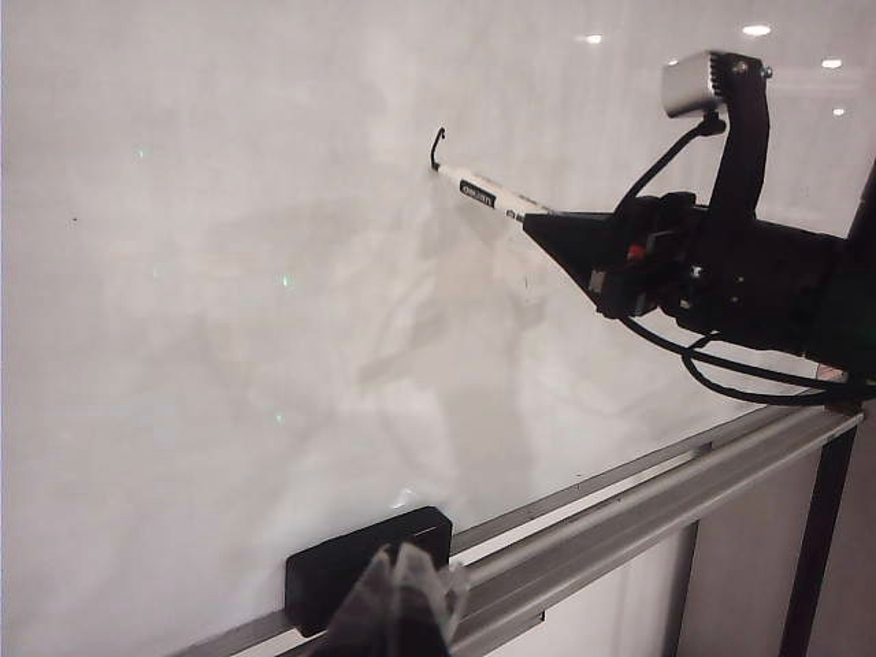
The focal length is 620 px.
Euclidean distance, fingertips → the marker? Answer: 33 centimeters
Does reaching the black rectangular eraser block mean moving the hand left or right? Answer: left
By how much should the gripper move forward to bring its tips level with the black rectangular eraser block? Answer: 22 centimeters
